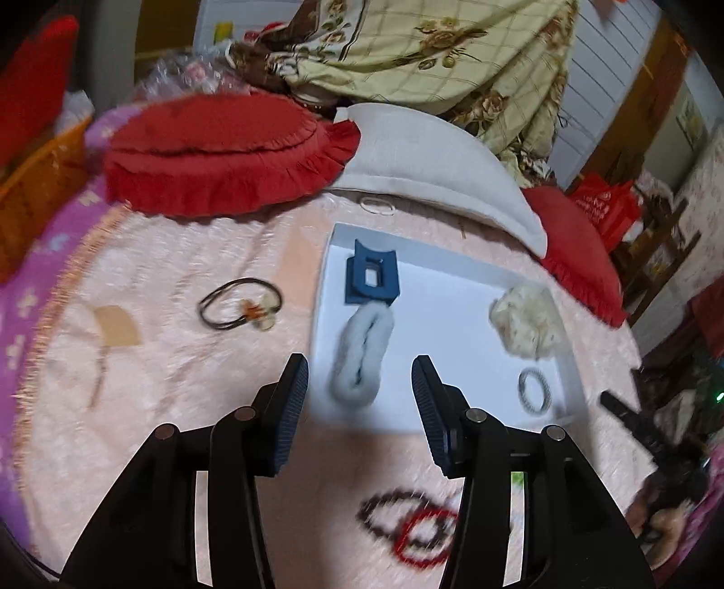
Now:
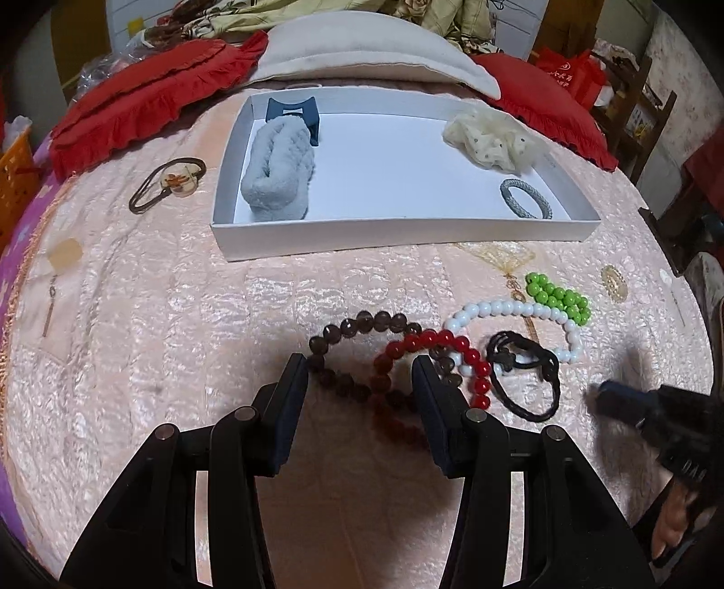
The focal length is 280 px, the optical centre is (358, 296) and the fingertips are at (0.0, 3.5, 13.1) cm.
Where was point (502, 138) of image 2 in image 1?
[536, 330]
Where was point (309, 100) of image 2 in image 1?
[391, 253]
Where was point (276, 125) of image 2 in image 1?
[370, 315]
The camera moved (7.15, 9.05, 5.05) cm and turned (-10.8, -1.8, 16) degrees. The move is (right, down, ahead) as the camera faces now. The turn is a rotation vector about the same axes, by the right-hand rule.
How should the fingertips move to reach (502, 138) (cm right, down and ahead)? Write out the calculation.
Match in image 1: (536, 330)
Lens distortion: too large to triangulate
Estimated depth ≈ 22.9 cm
Right of the camera ≈ 15.1 cm
Down from the camera ≈ -16.5 cm
From the fingertips = (right, down, depth) − fingertips = (15.1, -16.5, 22.9) − (0.0, 3.5, 13.1) = (15.1, -20.0, 9.8) cm
Would the fingertips close on that exact spot? no
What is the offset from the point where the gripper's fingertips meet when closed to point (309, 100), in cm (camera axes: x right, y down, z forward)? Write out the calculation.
Match in image 1: (391, 253)
Lens distortion: too large to triangulate
Estimated depth ≈ 22.8 cm
Right of the camera ≈ -4.9 cm
Down from the camera ≈ -19.8 cm
From the fingertips = (right, down, depth) − fingertips = (-4.9, -19.8, 22.8) − (0.0, 3.5, 13.1) = (-4.9, -23.3, 9.7) cm
Would the fingertips close on that exact spot? no
